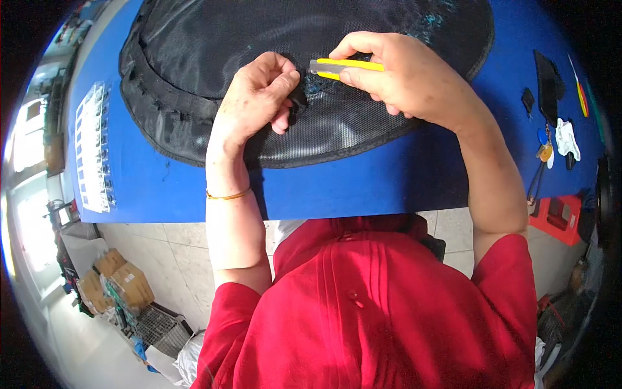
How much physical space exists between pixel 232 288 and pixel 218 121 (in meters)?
0.229

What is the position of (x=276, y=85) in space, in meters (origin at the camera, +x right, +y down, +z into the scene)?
(-0.035, -0.130, 0.190)

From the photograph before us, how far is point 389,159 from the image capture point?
23.9cm

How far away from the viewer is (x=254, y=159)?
27.4 centimetres

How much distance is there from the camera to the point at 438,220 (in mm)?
926

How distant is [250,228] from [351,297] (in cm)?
16.9

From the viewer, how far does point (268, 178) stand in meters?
0.284

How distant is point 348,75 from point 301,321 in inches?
9.80

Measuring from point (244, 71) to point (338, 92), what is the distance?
11.8 cm

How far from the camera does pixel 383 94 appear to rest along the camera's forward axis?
143mm

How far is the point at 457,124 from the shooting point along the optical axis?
11.5 centimetres

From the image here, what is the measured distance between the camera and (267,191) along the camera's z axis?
0.291m

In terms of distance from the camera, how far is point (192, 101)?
0.258m

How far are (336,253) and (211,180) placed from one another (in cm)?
17.6

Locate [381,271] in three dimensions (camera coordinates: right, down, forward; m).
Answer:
(0.078, 0.072, 0.191)

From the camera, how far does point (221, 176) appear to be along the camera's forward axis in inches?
8.63

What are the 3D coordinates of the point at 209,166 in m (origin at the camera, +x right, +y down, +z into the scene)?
(-0.119, -0.043, 0.214)

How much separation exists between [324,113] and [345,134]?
38 millimetres
